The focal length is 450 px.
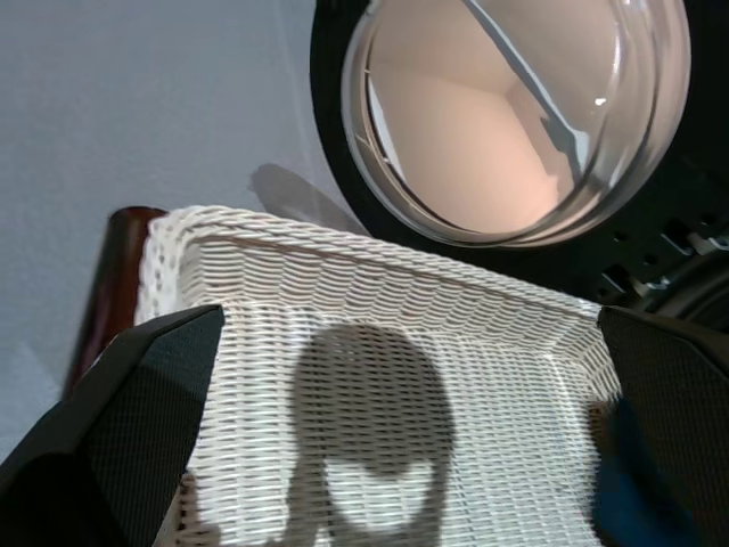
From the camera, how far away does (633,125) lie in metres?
0.333

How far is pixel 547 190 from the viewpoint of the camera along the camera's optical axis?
0.380 m

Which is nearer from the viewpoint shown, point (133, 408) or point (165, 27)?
point (133, 408)

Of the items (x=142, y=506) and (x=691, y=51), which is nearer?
(x=142, y=506)

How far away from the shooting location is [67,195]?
0.645 metres

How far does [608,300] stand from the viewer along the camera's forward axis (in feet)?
1.416

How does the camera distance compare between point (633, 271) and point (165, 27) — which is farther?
point (165, 27)

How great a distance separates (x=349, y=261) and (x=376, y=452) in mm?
123

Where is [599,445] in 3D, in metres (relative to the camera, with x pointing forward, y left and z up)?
(0.412, -0.220, -0.155)

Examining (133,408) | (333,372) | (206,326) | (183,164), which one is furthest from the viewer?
(183,164)

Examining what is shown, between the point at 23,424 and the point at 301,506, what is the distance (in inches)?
16.43

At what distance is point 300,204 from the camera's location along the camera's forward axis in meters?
0.846

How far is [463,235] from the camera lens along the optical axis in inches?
16.04

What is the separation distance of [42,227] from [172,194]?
0.621 ft

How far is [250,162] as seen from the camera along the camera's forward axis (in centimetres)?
85.1

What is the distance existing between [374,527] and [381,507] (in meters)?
0.012

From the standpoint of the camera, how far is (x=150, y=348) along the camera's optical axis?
0.078 meters

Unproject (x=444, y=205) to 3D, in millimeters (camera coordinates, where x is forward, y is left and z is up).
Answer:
(423, -77, 69)

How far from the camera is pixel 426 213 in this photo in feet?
1.391

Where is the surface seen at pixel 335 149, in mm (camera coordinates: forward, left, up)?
(536, 33, 154)

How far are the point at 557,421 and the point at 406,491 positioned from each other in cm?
18.8

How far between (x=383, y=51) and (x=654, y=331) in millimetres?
379

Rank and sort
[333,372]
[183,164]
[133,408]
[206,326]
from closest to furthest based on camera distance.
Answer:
[133,408] → [206,326] → [333,372] → [183,164]
